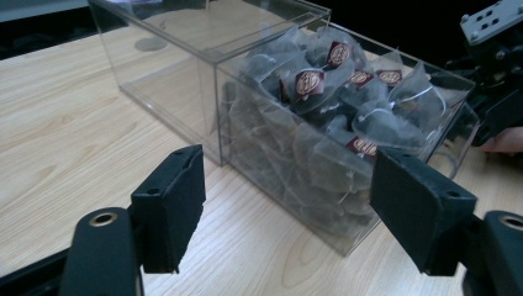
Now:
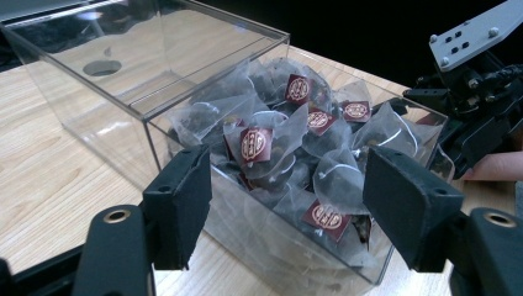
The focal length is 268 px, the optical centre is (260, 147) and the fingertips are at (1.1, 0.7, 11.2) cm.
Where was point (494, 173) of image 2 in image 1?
[515, 144]
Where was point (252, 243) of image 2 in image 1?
[294, 180]
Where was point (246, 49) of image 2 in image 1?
[291, 21]
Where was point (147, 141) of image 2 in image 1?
[213, 84]
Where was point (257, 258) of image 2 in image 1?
[296, 195]
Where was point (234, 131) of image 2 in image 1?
[289, 76]
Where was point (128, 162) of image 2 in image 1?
[178, 120]
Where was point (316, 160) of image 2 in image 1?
[354, 111]
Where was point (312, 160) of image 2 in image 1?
[350, 111]
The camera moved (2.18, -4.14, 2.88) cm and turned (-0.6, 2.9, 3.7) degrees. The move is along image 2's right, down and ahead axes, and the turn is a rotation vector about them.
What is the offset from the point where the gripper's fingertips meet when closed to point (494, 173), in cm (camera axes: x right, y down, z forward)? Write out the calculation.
In image 1: (515, 144)
Lens distortion: small
With the camera's turn undone = (515, 144) rotated by (0.6, -2.9, -3.7) degrees = (490, 126)
Shift in y = 126 − 173 = -47 px
Pixels from centre = 126 − 147 = -21 px
Depth = (focal length × move down − pixels from centre × move ahead) / shift = (268 × (-4.14) − (-21) × 2.88) / (-47) = (-1109.52 − (-60.48)) / (-47) = -1049.04 / (-47) = 22.3 cm
Right of the camera ≈ 19.7 cm
Down from the camera ≈ 2.2 cm
Offset = (right, down, depth) − fingertips = (19.7, 2.2, 22.3) − (1.1, 0.7, 11.2) = (18.6, 1.5, 11.1) cm
Between the fingers? no
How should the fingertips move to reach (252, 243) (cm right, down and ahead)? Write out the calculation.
In image 1: (294, 180)
Lens distortion: small
With the camera's turn undone = (294, 180) rotated by (0.6, -2.9, -3.7) degrees = (282, 175)
Shift in y = 175 − 243 = -68 px
Pixels from centre = 175 − 147 = 28 px
Depth = (focal length × move down − pixels from centre × move ahead) / shift = (268 × (-4.14) − 28 × 2.88) / (-68) = (-1109.52 − 80.64) / (-68) = -1190.16 / (-68) = 17.5 cm
Right of the camera = (x − centre x) × depth / focal length = (252 − 260) × 17.5 / 268 = -0.5 cm
Down from the camera = (y − centre y) × depth / focal length = (243 − 147) × 17.5 / 268 = 6.3 cm
Offset = (right, down, depth) − fingertips = (-0.5, 6.3, 17.5) − (1.1, 0.7, 11.2) = (-1.6, 5.6, 6.3) cm
Between the fingers? no
